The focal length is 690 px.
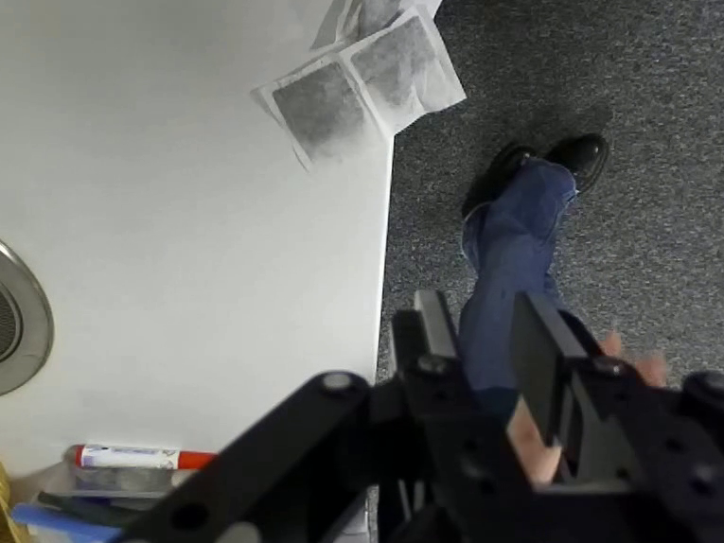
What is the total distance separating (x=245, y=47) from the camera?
0.471 m

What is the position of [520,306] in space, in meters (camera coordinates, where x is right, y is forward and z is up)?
(0.038, 0.166, -0.009)

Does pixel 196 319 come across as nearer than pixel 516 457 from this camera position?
No

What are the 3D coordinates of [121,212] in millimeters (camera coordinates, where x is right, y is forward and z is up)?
(-190, 546, 47)

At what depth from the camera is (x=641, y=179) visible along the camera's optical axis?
180.4 centimetres

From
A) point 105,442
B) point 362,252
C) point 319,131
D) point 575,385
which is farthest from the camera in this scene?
point 105,442

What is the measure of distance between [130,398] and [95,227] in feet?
0.627

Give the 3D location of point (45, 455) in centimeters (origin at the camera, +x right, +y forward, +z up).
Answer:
(-32.4, 71.5, -18.9)

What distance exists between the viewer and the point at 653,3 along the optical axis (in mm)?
1551

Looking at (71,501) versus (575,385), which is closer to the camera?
(575,385)

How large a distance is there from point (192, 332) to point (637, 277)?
1660 millimetres

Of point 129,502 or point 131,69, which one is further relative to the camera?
point 129,502

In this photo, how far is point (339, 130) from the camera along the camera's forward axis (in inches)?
19.78

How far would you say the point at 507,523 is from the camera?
83 mm

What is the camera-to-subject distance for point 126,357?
24.94 inches

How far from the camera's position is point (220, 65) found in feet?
1.570

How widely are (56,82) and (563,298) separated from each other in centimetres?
174.0

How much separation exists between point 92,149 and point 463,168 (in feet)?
4.403

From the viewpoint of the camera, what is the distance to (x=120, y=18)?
462 millimetres

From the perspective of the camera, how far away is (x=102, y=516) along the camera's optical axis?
0.700 metres

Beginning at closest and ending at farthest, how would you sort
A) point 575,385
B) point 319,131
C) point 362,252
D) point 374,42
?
point 575,385, point 374,42, point 319,131, point 362,252

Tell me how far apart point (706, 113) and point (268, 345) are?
150.0 cm

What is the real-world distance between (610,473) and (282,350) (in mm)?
528
